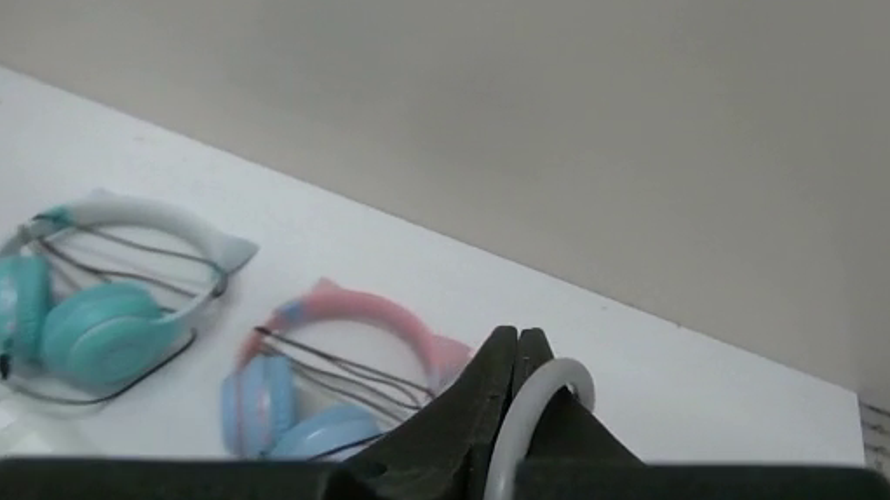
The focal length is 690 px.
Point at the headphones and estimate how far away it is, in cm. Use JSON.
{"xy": [108, 333], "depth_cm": 53.3}
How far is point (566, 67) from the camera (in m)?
0.60
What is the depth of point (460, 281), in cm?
75.7
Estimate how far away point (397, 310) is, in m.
0.67
